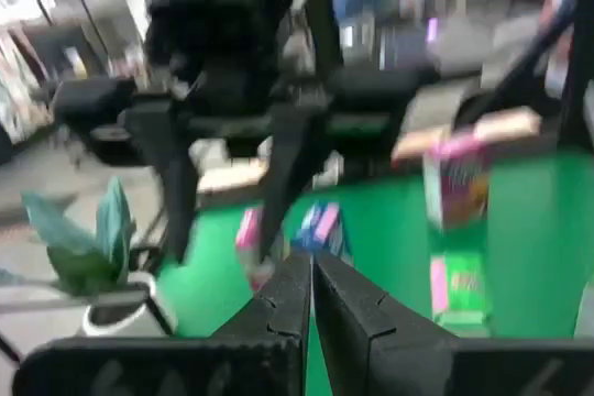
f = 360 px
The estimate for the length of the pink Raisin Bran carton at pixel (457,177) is 12.6 centimeters.
